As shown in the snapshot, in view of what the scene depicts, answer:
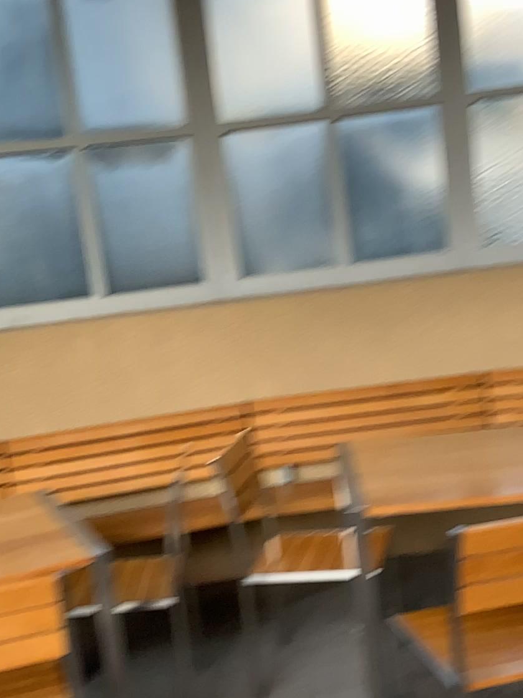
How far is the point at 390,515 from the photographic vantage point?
291 cm

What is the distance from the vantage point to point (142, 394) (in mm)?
4389

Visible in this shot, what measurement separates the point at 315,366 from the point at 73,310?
1114 mm

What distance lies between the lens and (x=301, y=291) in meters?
4.51

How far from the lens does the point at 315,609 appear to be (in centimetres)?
414

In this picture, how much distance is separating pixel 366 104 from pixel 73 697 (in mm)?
2817

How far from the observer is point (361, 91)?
454cm

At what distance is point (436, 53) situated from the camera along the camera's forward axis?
449 cm

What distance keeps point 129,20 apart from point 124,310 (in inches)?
49.7

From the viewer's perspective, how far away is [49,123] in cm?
439

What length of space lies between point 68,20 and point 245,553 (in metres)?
2.43

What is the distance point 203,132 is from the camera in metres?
4.50

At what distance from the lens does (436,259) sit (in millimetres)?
4603

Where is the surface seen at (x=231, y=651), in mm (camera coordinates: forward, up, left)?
(3793, -1170, 117)

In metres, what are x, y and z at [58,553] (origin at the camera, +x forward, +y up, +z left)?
(2.66, -0.55, 0.55)

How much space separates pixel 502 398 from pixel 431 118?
1.30 m

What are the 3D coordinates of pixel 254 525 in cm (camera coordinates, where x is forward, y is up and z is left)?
(343, -61, 2)
